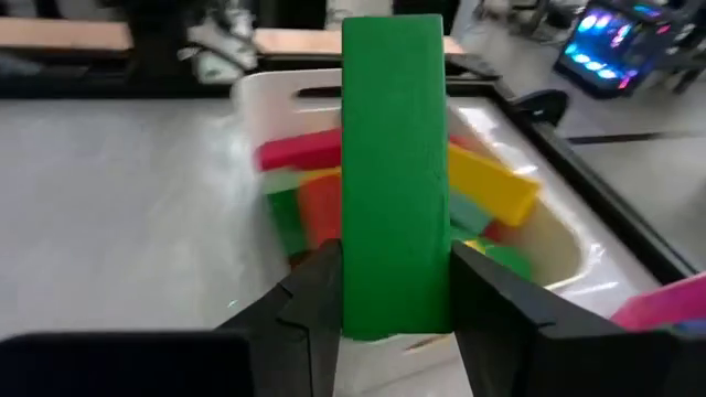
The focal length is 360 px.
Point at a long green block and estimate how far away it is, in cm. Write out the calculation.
Position in the image: (395, 165)
Edges: (342, 178), (448, 177)
Size in the image = √((448 - 342)² + (178 - 177)²) = 106 px
Actual size ≈ 3.0 cm
Depth = focal length · actual size / size in the image = 360 · 3.0 / 106 = 10.2 cm
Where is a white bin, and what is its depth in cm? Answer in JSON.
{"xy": [552, 248], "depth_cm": 18.4}
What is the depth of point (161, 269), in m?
0.22
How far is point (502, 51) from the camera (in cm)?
297.3
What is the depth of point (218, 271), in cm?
22.7
